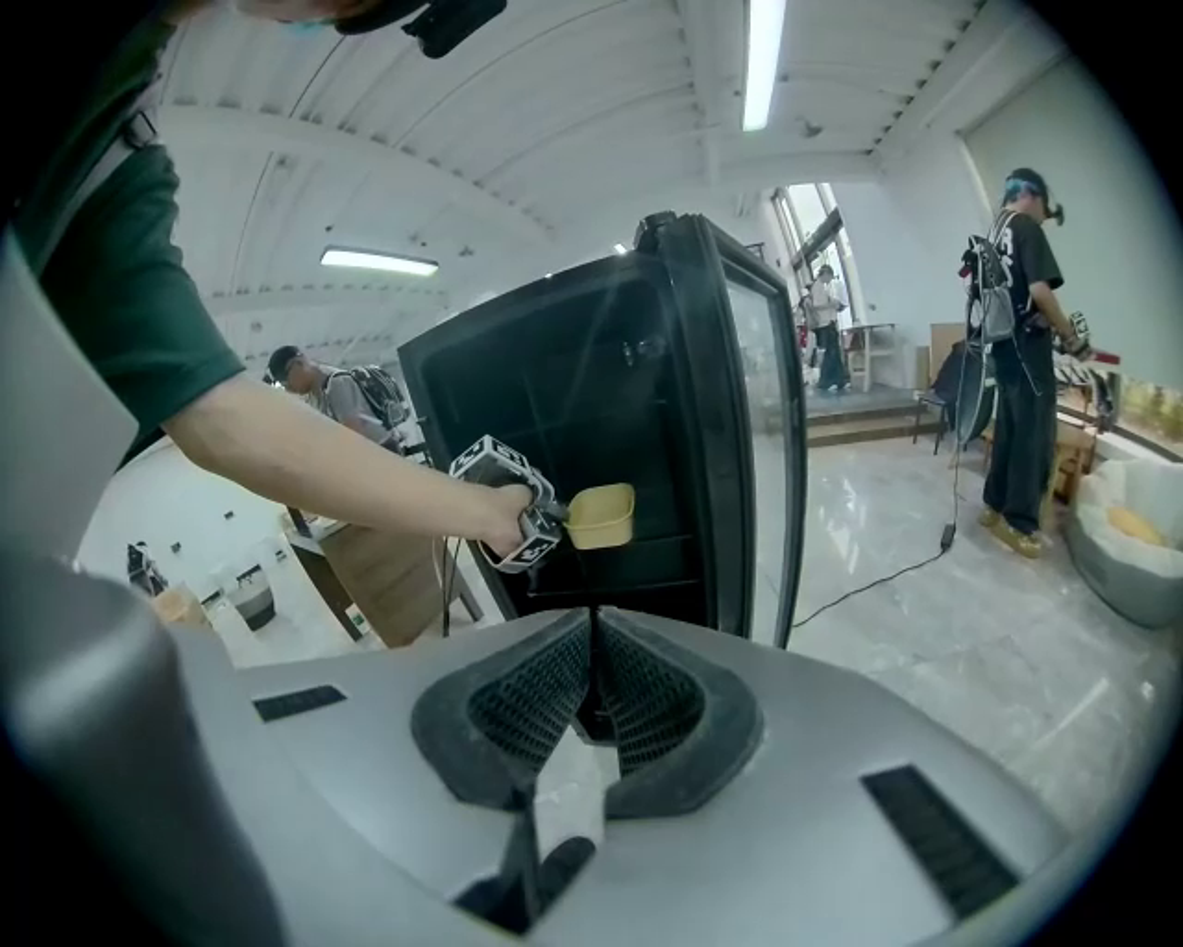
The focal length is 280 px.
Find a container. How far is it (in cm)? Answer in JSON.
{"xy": [614, 524], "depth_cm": 41.9}
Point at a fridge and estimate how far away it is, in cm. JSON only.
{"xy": [647, 367], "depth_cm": 34.9}
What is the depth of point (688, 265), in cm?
20.6
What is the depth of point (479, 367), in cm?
34.7
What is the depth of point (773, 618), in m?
0.617
